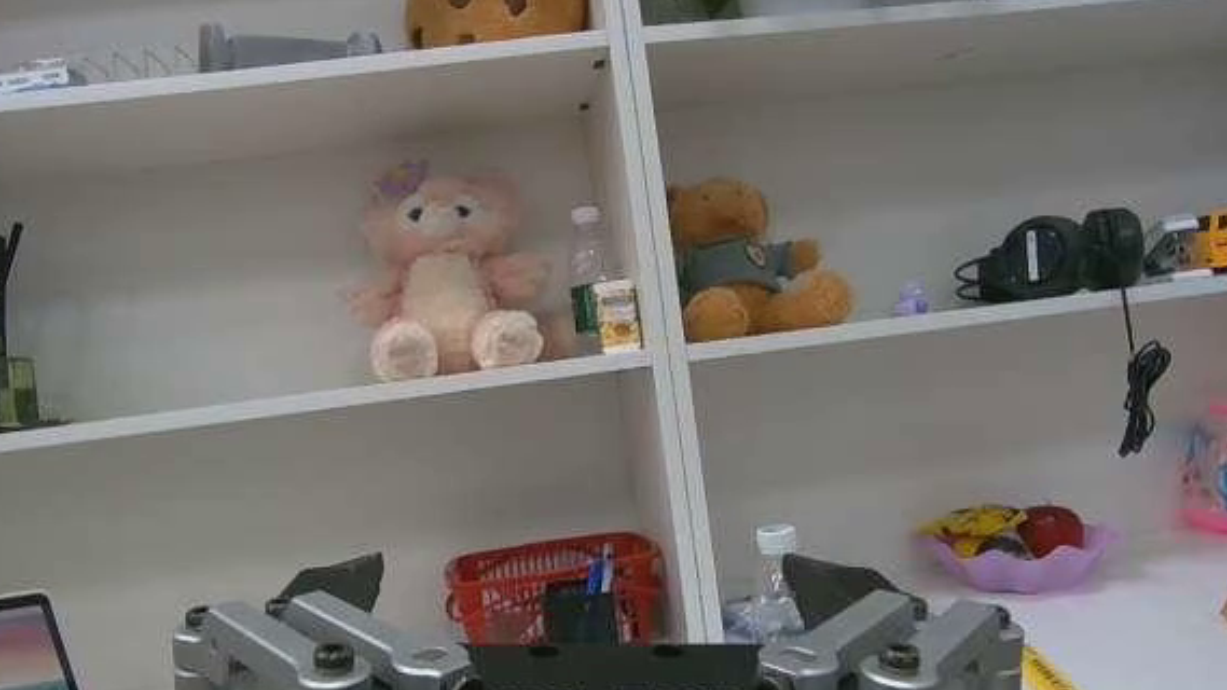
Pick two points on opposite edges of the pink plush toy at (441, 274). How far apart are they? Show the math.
True span ≈ 18.9 cm
Endpoints: (387, 270), (543, 283)
Span in the image = √((543 - 387)² + (283 - 270)²) = 157 px
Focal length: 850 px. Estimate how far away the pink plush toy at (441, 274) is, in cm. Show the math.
Depth = focal length · true span / span in the image = 850 · 18.9 / 157 = 102.3 cm
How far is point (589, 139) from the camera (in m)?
1.098
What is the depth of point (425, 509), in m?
1.114
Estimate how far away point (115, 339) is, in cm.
109.0
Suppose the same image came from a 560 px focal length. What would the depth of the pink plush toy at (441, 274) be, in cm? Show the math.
Depth = focal length · true span / span in the image = 560 · 18.9 / 157 = 67.4 cm
